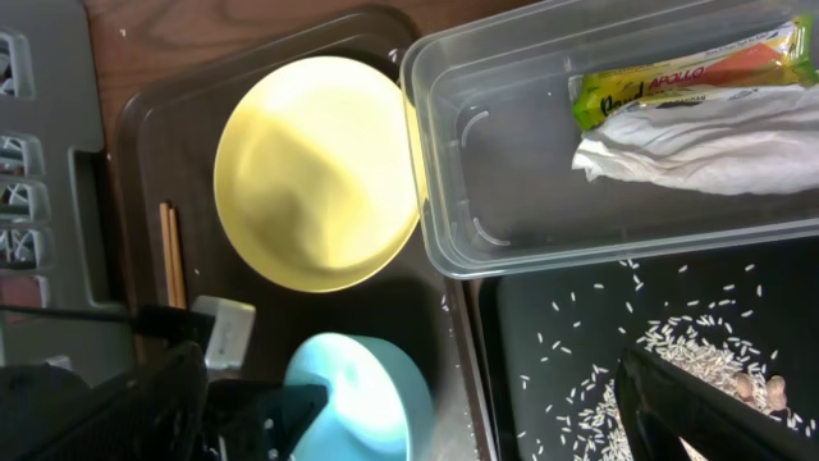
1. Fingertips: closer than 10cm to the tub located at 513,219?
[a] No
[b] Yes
a
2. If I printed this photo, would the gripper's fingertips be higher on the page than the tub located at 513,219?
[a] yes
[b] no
b
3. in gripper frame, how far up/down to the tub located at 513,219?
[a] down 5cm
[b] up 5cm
a
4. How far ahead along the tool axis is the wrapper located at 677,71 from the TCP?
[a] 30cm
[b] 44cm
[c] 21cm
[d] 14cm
c
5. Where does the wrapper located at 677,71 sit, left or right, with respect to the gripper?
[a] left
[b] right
b
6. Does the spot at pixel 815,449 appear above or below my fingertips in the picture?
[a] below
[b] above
a
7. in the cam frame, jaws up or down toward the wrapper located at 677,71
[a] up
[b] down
a
